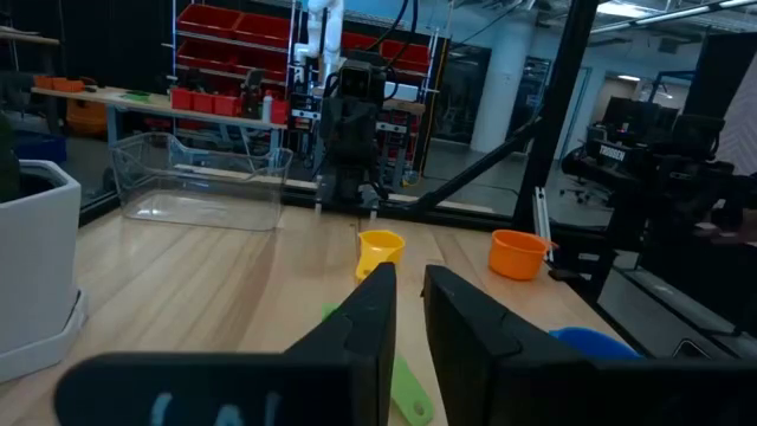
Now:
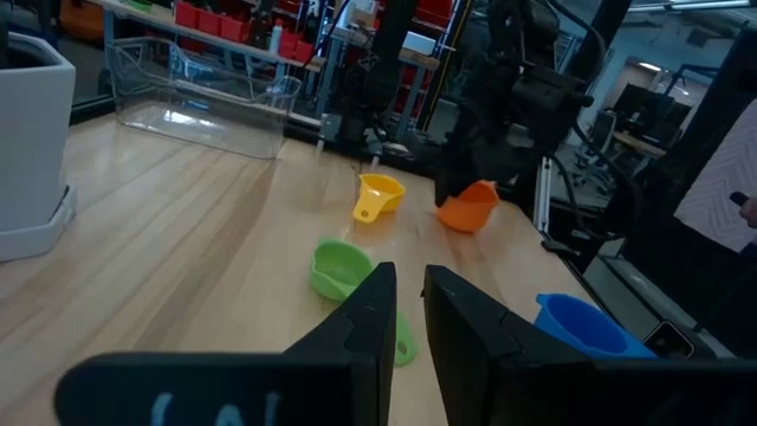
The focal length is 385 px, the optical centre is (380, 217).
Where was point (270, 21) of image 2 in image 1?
[260, 93]
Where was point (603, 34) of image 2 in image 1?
[571, 65]
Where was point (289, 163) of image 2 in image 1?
[289, 231]
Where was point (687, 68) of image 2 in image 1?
[665, 74]
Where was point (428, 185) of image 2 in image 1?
[429, 231]
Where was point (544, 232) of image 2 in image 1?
[550, 261]
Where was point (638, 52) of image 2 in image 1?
[614, 67]
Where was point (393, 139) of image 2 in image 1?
[388, 188]
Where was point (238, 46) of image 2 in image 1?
[232, 120]
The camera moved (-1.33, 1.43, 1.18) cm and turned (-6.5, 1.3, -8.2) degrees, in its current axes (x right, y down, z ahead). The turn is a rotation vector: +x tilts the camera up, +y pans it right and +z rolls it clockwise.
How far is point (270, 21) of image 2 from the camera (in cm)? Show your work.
In image 1: (260, 93)
Lens distortion: small
Without the rotation = (260, 93) rotated by (6.5, -1.3, 8.2) degrees = (268, 24)
Parallax in y = 24 - 21 = 3 px, too small to triangulate
Depth ≈ 288.9 cm
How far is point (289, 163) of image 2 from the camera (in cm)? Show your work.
In image 1: (289, 231)
Lens distortion: small
Without the rotation = (289, 231) rotated by (6.5, -1.3, 8.2) degrees = (281, 173)
Parallax in y = 173 - 163 = 10 px
Pixels from centre = 173 - 217 = -44 px
Depth = (focal length · move down - pixels from centre · move ahead) / parallax = (385 · 1.43 - (-44) · 1.18) / 10 = (550.55 - (-51.92)) / 10 = 602.47 / 10 = 60.2 cm
